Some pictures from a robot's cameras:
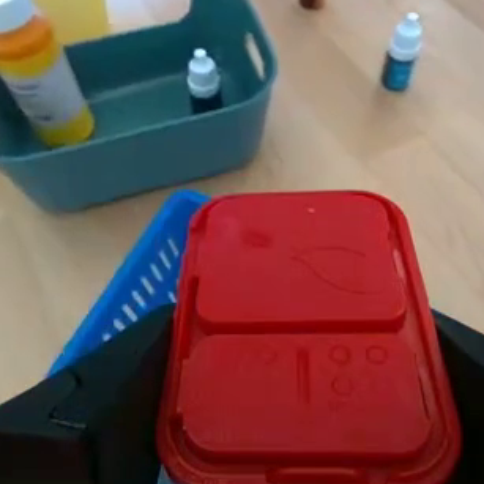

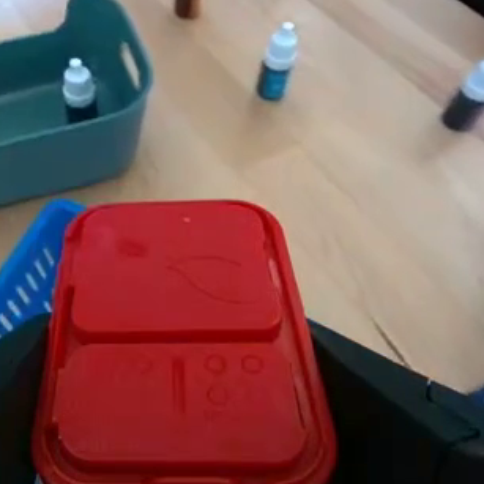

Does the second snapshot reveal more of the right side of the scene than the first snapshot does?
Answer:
yes
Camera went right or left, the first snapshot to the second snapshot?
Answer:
right
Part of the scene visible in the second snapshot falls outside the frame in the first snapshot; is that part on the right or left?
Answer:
right
